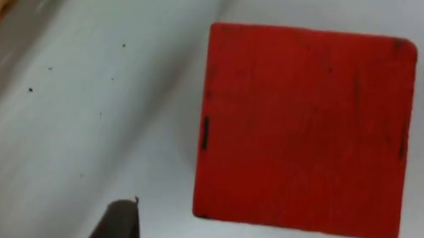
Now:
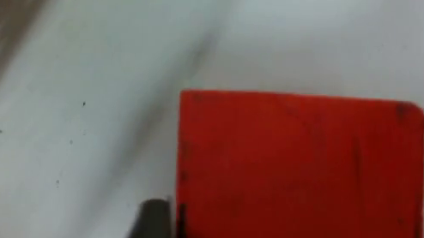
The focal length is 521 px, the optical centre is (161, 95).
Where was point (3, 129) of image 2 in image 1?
[52, 67]
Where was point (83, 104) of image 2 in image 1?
[123, 45]
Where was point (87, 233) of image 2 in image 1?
[125, 158]
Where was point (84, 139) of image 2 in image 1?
[123, 76]
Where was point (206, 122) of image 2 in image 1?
[234, 48]
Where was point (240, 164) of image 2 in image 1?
[262, 83]
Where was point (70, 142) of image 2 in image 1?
[111, 79]
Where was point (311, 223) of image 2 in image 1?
[320, 131]
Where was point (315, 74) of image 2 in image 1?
[331, 20]
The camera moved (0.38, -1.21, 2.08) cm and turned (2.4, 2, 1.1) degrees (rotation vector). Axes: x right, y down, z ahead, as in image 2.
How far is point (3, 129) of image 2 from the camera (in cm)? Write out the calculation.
Match in image 1: (52, 67)
Lens distortion: small
Corrected for the turn = (52, 67) rotated by (-2.4, -2, -1.1) degrees = (33, 91)
Shift in y = 91 − 129 = -38 px
Pixels from centre = 91 − 95 = -4 px
Depth = (focal length × move down − pixels from centre × move ahead) / shift = (521 × (-1.21) − (-4) × 2.08) / (-38) = (-630.41 − (-8.32)) / (-38) = -622.09 / (-38) = 16.4 cm
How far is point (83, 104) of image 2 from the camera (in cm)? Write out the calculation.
Match in image 1: (123, 45)
Lens distortion: small
Corrected for the turn = (123, 45) rotated by (-2.4, -2, -1.1) degrees = (104, 68)
Shift in y = 68 − 104 = -36 px
Pixels from centre = 68 − 95 = -27 px
Depth = (focal length × move down − pixels from centre × move ahead) / shift = (521 × (-1.21) − (-27) × 2.08) / (-36) = (-630.41 − (-56.16)) / (-36) = -574.25 / (-36) = 16.0 cm
